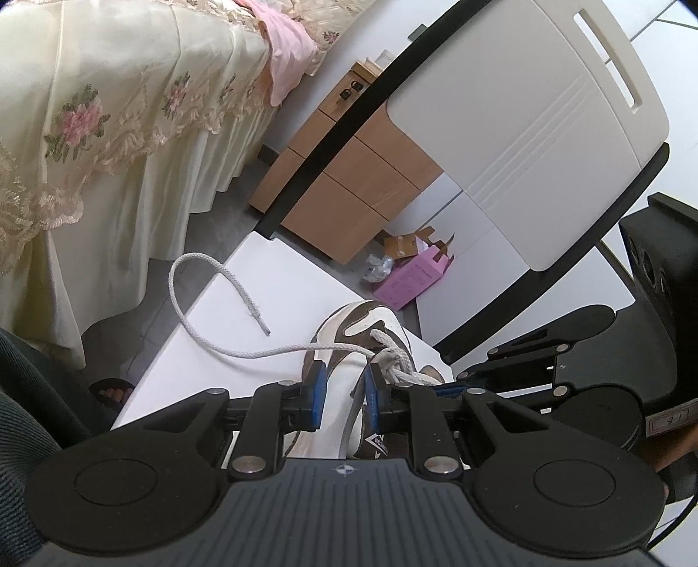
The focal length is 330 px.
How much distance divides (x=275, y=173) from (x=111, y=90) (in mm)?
800

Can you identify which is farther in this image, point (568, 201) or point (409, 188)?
point (409, 188)

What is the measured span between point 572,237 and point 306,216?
811 mm

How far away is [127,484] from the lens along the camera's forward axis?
0.04 meters

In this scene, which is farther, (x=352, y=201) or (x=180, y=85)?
(x=352, y=201)

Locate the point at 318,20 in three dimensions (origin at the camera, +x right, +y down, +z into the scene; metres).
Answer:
(-0.087, -0.920, 0.821)

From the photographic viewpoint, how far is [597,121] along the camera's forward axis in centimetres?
26.4

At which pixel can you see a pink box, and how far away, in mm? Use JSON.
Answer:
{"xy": [410, 279], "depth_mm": 1193}

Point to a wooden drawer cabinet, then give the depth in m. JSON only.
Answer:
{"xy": [349, 183], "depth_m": 0.942}

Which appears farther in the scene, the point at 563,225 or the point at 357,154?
the point at 357,154

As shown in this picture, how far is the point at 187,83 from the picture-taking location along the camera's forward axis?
275mm

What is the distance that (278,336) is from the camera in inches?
11.26

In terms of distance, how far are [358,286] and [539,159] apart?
3.055ft

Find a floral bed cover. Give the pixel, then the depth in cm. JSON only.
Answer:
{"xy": [87, 131], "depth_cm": 15.6}

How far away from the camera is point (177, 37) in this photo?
0.21 metres

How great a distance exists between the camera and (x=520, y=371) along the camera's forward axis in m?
0.16

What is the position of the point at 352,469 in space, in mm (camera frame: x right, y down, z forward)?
(2, 35, 57)

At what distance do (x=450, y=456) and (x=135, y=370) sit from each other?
649 millimetres

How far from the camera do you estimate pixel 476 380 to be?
0.579ft

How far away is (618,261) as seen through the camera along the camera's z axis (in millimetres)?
602
